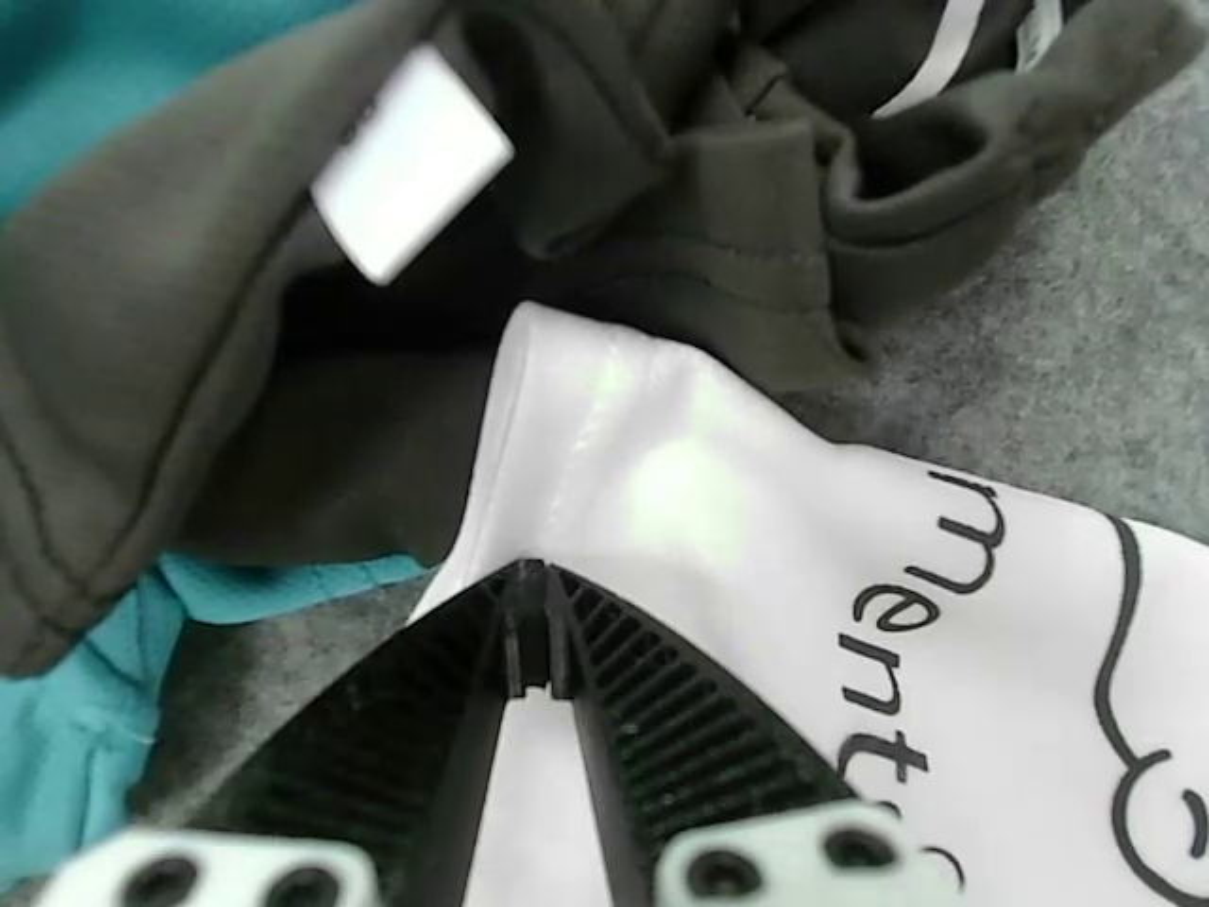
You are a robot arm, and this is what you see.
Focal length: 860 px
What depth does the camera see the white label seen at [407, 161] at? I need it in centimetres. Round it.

7 cm

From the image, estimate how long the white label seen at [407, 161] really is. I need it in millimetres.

16 mm

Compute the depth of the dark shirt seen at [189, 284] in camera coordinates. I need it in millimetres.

70 mm

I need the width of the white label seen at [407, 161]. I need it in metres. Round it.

0.01 m

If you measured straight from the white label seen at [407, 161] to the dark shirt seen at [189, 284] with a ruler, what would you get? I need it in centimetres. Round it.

2 cm

